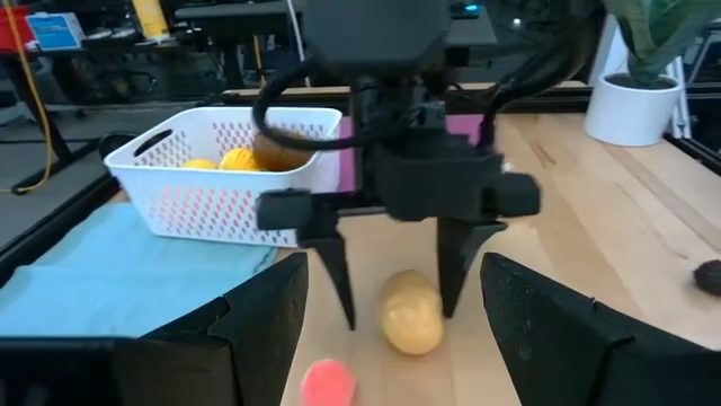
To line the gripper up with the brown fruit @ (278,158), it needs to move 9.9 centimeters to the left.
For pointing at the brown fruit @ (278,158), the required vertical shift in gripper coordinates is down.
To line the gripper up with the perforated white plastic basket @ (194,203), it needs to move 15.8 centimeters to the left.
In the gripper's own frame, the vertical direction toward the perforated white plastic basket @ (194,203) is down.
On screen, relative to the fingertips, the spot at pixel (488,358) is lower.
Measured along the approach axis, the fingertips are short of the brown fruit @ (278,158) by 27.5 centimeters.
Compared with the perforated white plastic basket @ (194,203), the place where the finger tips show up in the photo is lower.
